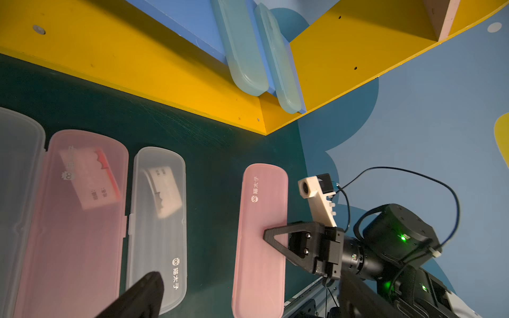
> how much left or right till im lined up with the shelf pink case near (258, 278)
1.1 cm right.
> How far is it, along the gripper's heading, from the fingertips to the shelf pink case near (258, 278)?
10.3 cm.
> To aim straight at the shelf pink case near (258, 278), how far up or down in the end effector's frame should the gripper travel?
15.6 cm down.
